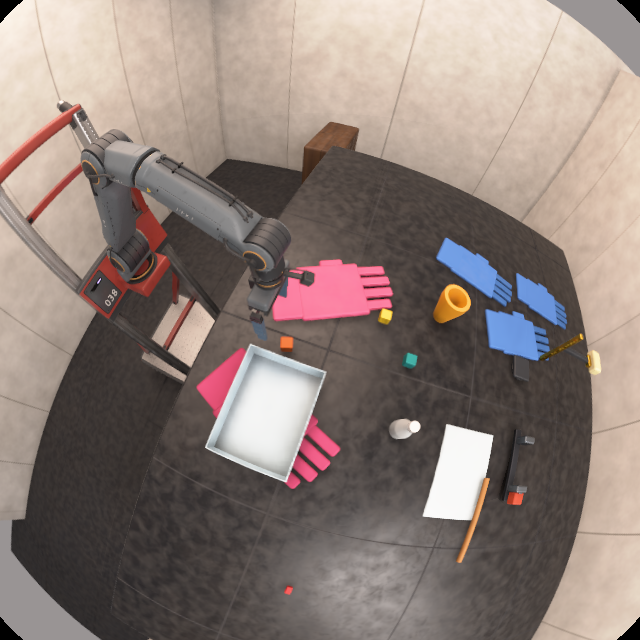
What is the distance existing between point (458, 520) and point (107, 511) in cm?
208.1

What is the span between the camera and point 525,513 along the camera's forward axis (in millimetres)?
603

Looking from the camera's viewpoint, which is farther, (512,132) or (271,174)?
(271,174)

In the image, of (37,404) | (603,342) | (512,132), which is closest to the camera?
(603,342)

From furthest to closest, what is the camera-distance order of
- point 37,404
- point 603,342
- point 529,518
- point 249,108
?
1. point 249,108
2. point 37,404
3. point 603,342
4. point 529,518

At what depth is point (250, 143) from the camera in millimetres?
2463

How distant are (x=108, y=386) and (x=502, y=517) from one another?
7.811 ft

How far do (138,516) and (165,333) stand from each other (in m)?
1.18

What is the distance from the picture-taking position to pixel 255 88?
183.6 centimetres

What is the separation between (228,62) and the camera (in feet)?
5.18

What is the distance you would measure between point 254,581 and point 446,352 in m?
1.01

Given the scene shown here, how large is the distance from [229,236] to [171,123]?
233.5 centimetres

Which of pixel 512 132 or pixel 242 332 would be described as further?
pixel 512 132

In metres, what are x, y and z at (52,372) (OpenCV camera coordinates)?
(-2.103, 0.413, 1.271)

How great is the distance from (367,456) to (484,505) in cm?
50.4

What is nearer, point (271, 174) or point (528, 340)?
point (528, 340)

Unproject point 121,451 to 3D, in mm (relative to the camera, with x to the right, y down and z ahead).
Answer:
(-1342, 889, 1265)

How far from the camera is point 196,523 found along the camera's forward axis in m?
0.56

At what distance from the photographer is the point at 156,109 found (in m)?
1.37

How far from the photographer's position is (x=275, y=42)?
4.475 feet

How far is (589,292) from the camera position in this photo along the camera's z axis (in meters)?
1.08

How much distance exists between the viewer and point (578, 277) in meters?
1.21

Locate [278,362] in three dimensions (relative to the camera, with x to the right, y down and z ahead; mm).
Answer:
(-126, 129, 785)
